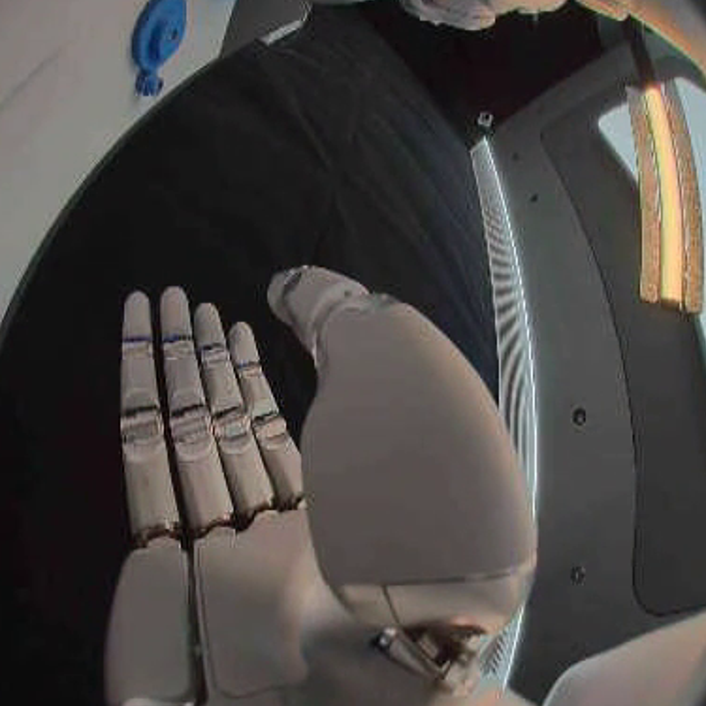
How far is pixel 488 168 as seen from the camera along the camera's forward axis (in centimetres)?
201.9

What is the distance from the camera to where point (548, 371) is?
1308mm

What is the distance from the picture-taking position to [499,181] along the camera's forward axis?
6.349ft

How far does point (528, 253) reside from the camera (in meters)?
1.589

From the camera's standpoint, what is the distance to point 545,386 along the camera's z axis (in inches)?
51.47

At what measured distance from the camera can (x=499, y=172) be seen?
194.5cm

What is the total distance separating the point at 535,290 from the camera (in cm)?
148.9

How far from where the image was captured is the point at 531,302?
150.3 cm
